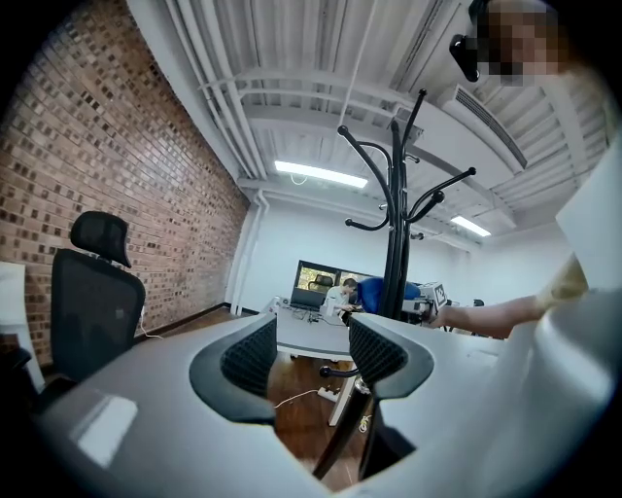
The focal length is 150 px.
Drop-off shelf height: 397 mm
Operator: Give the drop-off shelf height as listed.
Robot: 397 mm
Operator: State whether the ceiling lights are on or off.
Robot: The ceiling lights are on.
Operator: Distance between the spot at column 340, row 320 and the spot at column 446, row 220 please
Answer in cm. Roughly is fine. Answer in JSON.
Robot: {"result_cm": 352}
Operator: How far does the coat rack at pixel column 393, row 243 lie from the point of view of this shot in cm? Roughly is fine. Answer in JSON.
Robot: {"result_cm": 30}
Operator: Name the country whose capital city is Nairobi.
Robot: Nairobi is the capital of Kenya.
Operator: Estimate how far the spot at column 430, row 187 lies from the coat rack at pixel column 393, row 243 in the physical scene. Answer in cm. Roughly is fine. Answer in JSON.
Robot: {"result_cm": 276}
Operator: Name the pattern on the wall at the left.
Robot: Brickwork in mixed brown tones
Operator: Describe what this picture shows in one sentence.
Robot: A fisheye view of an office shows a black coat rack, desks, a mesh office chair by a brick wall, a person seated in the background, and another person close to the camera on the right with their face blurred.
